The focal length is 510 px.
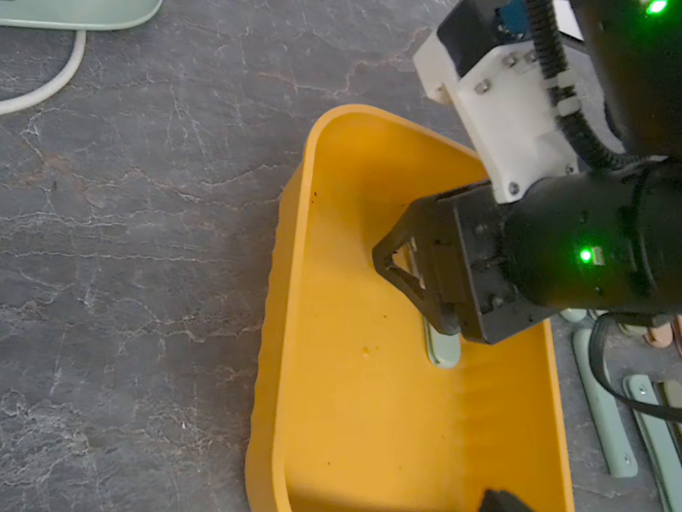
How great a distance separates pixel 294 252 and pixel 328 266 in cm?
9.4

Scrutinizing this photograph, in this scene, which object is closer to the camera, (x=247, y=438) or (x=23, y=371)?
(x=23, y=371)

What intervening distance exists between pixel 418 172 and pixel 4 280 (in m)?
0.26

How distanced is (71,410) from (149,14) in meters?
0.24

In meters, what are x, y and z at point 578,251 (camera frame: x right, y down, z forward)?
(0.087, -0.002, 0.219)

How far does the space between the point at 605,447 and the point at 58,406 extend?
1.200 ft

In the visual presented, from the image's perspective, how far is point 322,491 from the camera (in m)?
0.29

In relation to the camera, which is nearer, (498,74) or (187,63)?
(498,74)

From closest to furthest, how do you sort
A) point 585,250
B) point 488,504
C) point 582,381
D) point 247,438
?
1. point 488,504
2. point 585,250
3. point 247,438
4. point 582,381

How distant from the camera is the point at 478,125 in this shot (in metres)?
0.25

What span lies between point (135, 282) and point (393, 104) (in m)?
0.27

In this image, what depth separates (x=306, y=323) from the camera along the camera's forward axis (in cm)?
31.4

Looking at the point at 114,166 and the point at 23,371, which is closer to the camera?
the point at 23,371

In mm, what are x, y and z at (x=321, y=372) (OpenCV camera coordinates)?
(-15, 64, 310)

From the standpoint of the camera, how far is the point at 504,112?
247 millimetres

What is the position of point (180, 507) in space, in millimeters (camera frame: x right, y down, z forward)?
(-81, 116, 247)

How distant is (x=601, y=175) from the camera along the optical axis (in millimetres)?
223

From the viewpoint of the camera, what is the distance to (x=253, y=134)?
350 mm

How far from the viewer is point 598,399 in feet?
1.37

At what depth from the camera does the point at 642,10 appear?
0.540ft

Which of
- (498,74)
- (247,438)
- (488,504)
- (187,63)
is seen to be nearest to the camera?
(488,504)

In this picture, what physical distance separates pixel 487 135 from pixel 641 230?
7.3 centimetres

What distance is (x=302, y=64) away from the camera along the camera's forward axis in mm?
401
